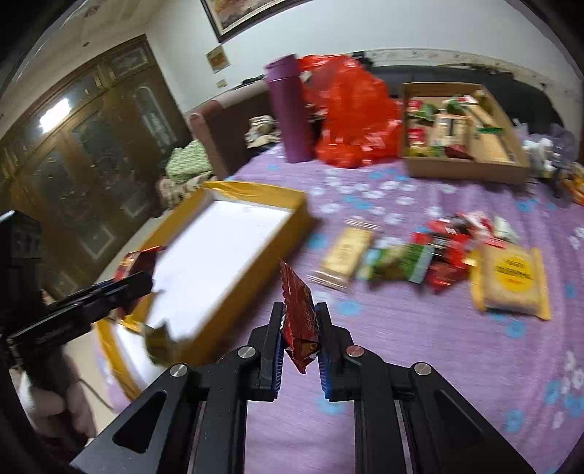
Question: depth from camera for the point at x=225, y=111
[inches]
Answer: approx. 44.7 inches

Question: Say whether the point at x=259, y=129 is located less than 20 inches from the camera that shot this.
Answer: no

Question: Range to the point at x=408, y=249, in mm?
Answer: approx. 190 millimetres

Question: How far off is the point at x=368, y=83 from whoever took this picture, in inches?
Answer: approx. 11.0 inches

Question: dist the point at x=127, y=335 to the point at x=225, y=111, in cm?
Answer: approx. 133.8 centimetres

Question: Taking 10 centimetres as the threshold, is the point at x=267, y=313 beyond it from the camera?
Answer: yes

